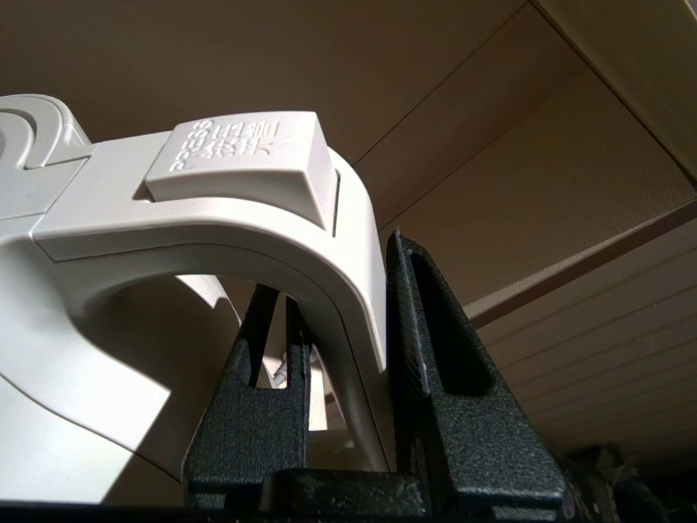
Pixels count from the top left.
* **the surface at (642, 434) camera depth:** 127.2cm
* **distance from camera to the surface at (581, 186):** 24.9cm
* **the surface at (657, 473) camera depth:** 153.1cm
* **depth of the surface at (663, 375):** 98.0cm
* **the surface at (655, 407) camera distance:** 111.8cm
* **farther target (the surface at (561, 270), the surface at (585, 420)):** the surface at (585, 420)
